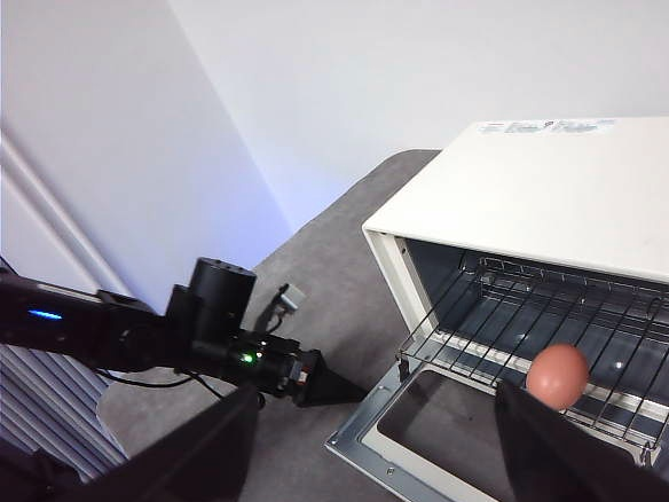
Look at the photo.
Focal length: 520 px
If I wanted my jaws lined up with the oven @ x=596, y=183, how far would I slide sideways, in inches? Right 6.9 in.
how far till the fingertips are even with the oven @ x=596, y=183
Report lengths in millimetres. Roughly 305 mm.
